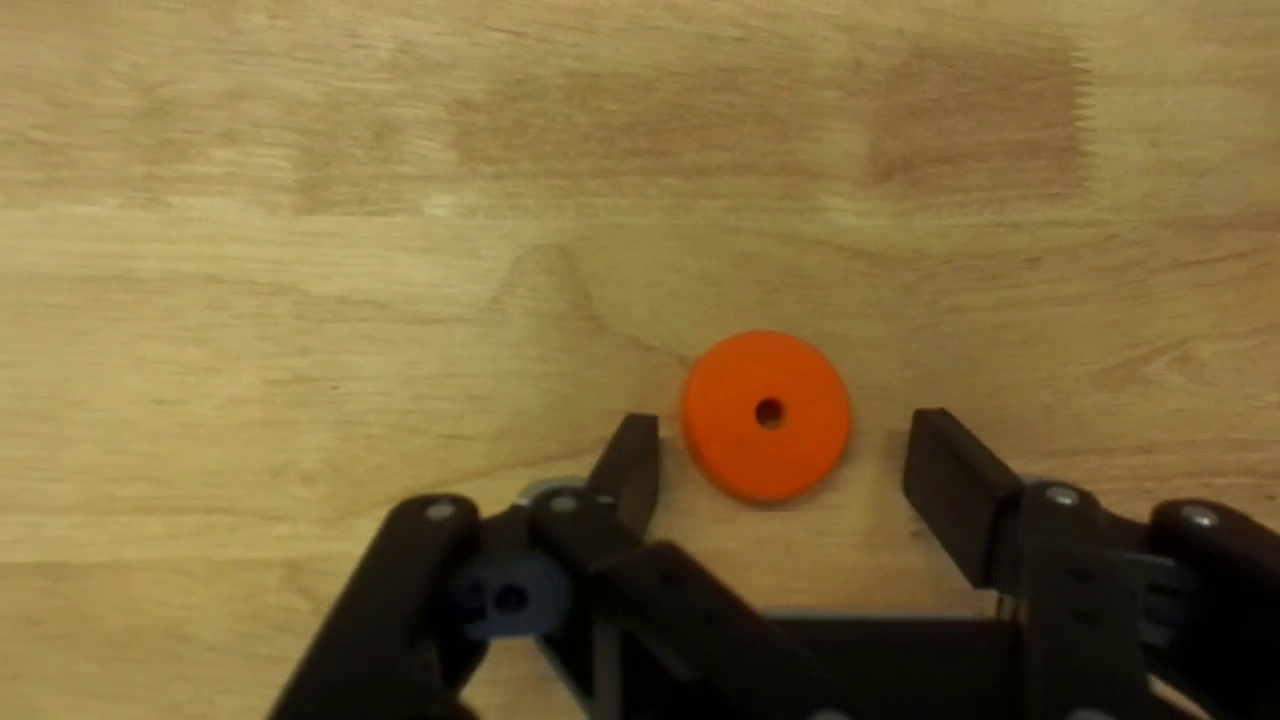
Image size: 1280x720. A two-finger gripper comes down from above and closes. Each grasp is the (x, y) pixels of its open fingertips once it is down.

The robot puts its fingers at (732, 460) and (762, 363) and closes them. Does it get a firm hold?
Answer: No

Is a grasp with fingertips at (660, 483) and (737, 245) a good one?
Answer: No

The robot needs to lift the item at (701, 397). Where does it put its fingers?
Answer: [[705, 298], [812, 542]]

